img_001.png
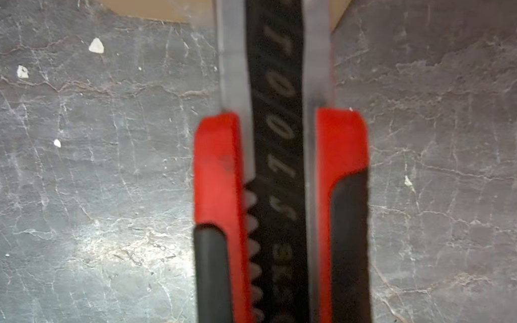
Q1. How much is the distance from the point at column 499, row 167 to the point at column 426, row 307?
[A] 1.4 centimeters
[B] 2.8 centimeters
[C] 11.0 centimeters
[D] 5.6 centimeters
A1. C

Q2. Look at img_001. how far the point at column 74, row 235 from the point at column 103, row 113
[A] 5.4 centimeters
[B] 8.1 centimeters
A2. B

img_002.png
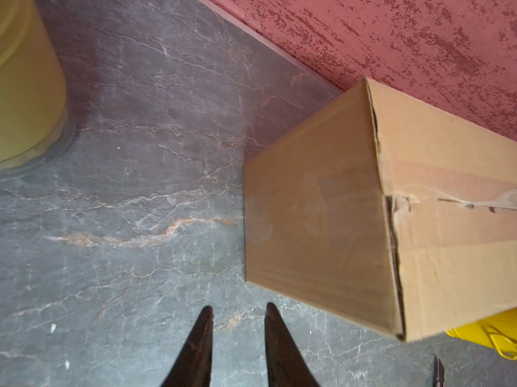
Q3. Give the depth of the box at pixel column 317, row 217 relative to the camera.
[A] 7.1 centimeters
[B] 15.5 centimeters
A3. B

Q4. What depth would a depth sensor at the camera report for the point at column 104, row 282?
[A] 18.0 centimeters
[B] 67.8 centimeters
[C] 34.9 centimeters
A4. A

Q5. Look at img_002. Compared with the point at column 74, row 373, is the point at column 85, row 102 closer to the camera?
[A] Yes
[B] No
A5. B

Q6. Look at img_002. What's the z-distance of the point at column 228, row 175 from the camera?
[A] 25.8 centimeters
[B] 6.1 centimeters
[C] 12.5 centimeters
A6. A

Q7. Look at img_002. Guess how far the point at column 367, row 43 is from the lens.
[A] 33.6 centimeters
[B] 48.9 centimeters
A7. A

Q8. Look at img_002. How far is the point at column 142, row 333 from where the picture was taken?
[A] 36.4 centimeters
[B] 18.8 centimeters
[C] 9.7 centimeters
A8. B

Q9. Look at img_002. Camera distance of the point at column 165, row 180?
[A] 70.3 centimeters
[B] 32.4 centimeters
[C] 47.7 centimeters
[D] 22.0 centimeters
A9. D

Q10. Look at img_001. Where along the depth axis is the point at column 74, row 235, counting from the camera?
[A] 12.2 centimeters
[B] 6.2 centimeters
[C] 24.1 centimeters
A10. C

